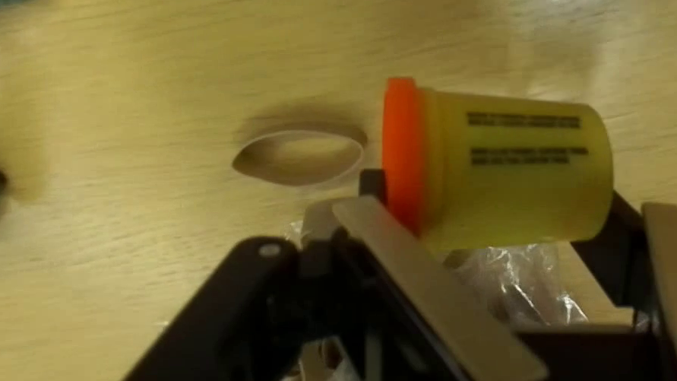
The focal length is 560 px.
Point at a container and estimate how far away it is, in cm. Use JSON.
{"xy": [495, 161], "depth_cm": 13.2}
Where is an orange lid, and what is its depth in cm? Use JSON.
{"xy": [401, 99], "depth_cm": 13.7}
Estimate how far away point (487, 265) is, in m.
0.23
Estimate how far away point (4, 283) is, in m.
0.28
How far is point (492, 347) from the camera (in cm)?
7.8
